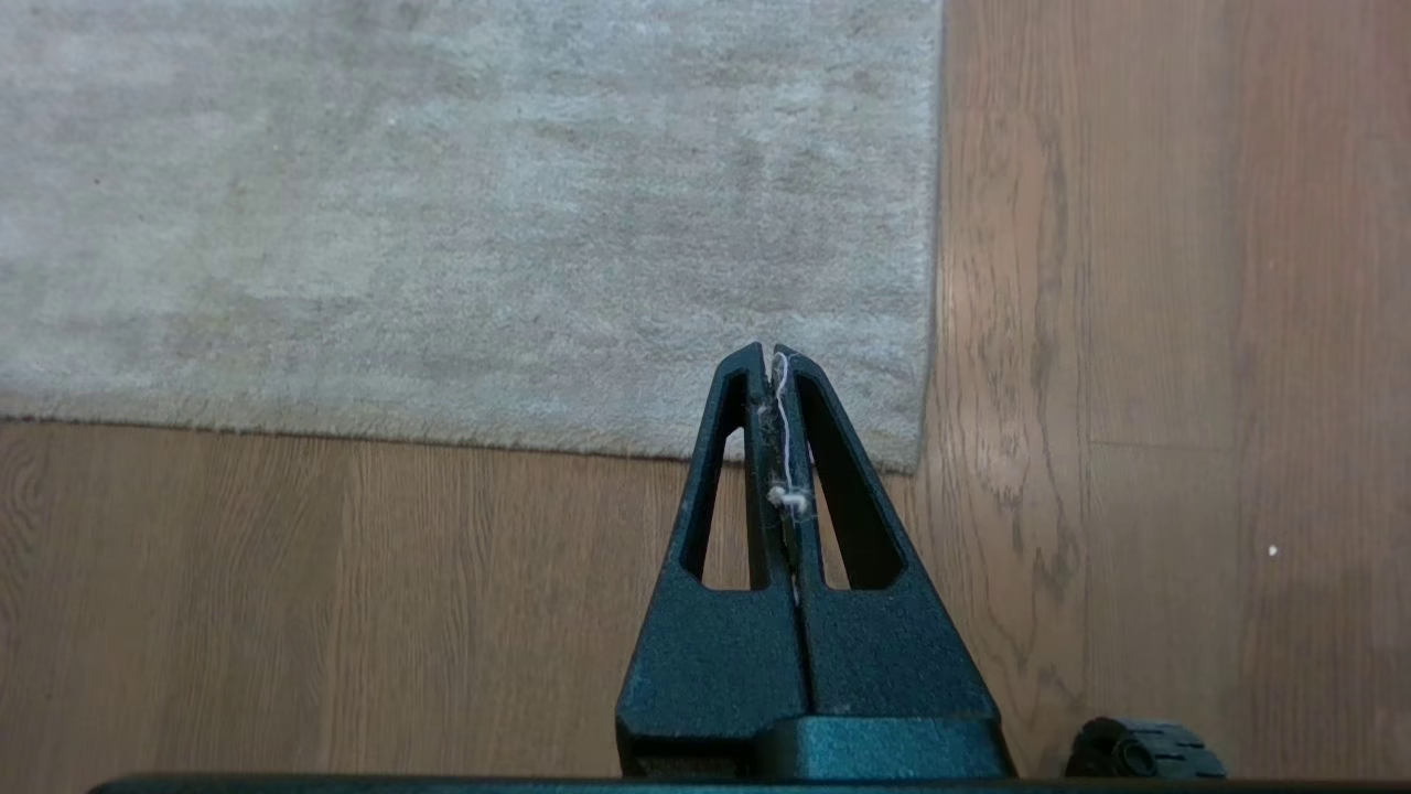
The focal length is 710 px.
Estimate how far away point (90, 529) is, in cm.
61.4
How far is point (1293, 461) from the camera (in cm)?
61.3
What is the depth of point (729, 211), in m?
0.631
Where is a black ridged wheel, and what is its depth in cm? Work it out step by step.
Location: (1124, 748)
Endpoints: (1073, 747), (1209, 750)
Span in pixels = √((1209 - 1073)² + (750 - 747)²) = 136 px
True span ≈ 9.7 cm
Depth = focal length × true span / span in pixels = 710 × 9.7 / 136 = 50.6 cm
